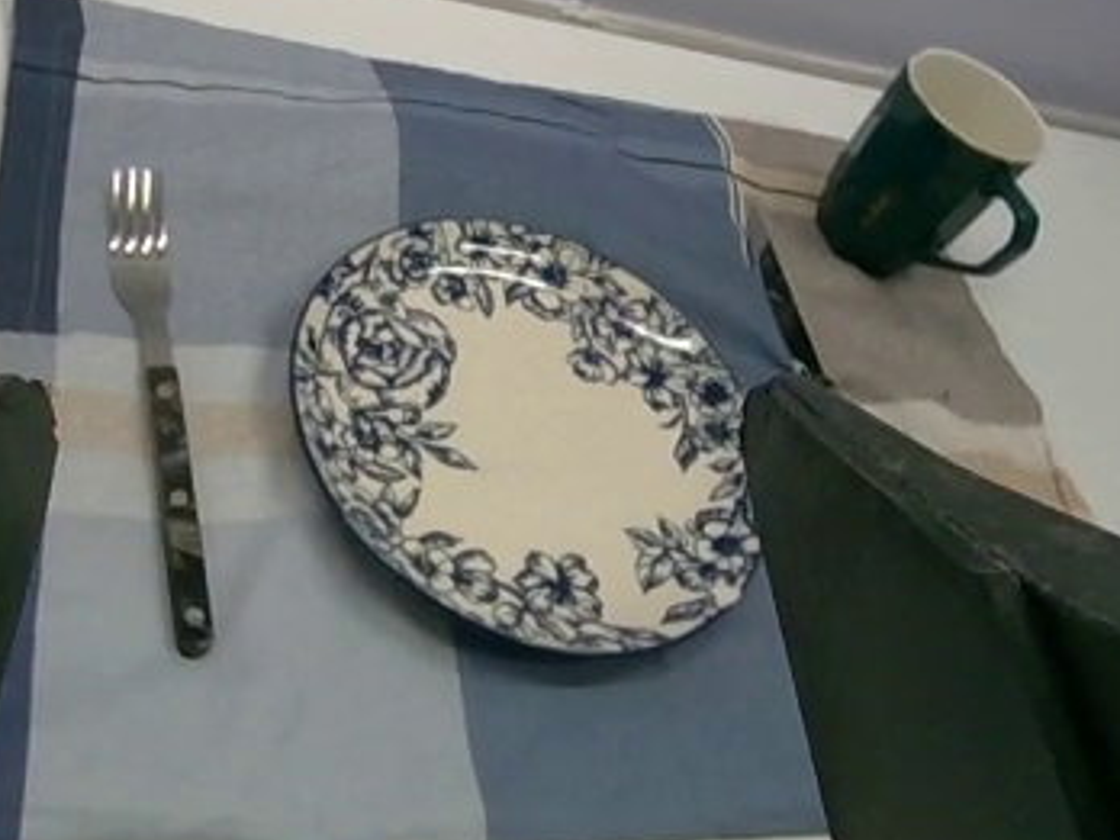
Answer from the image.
**Question:** Could you estimate how far the cloth at (349, 725) is from the camera? Report lengths in centimeters.
**Answer:** roughly 42.9 cm

**Question:** When you look at this picture and think about how far things are from the camera, which would you say is nearer, the plate at (519, 420) or the mug at (947, 140)?
**Answer:** the plate

**Question:** I need the width of the mug at (947, 140). Report lengths in centimeters.
**Answer:** roughly 10.7 cm

**Question:** Tell me how far into the scene the fork at (140, 236) sits, measured from the camera. Report lengths in centimeters.
**Answer:** roughly 53.7 cm

